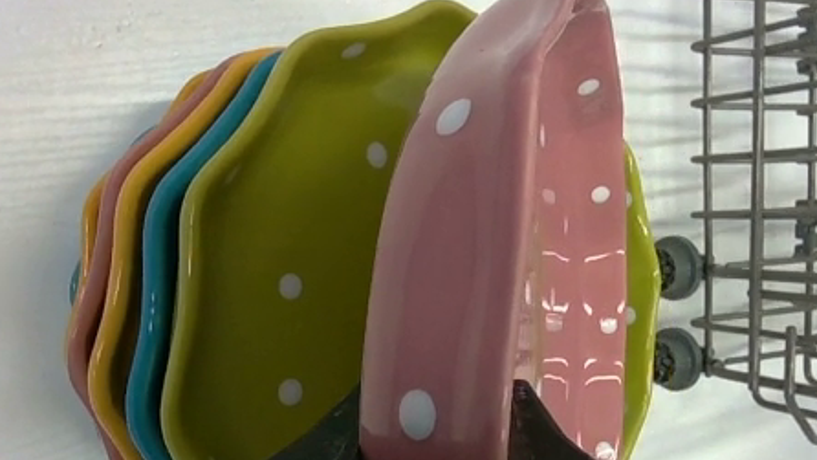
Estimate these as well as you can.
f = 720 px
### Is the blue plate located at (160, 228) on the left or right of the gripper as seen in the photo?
left

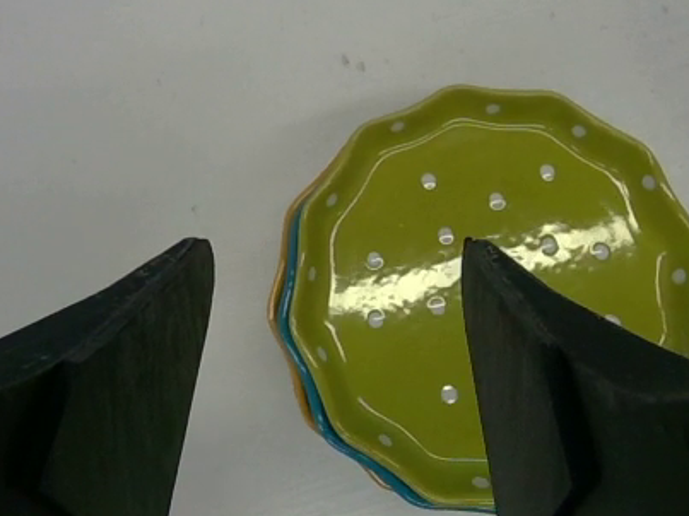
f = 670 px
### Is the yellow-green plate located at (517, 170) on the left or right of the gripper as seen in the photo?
right

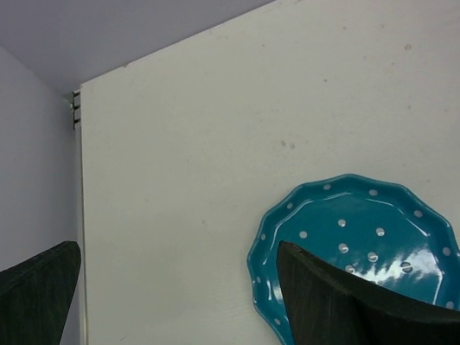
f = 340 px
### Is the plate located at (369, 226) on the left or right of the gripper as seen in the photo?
right

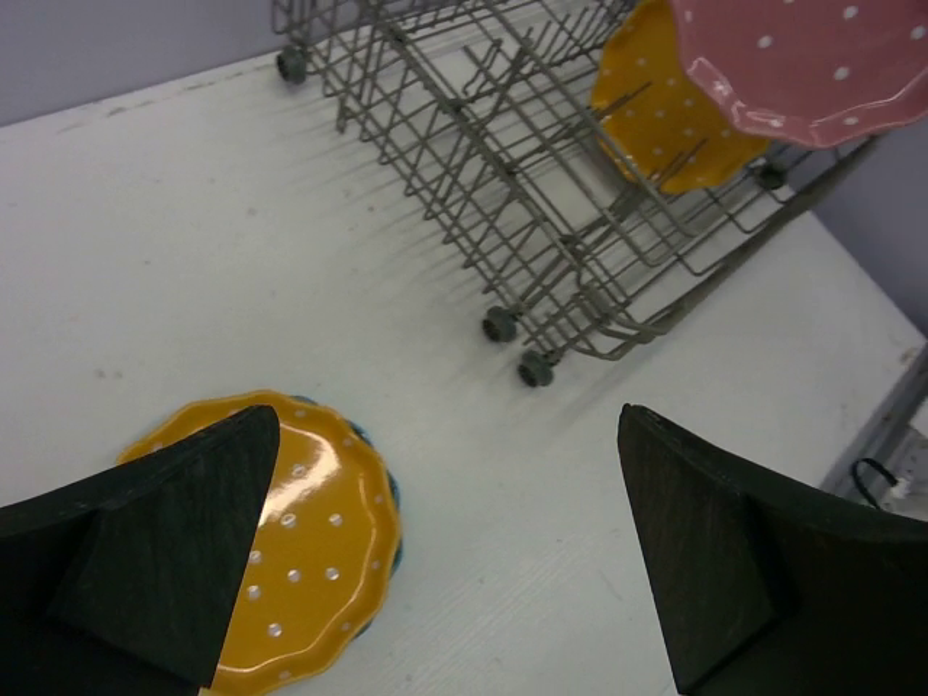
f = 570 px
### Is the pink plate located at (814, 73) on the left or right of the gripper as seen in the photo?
right

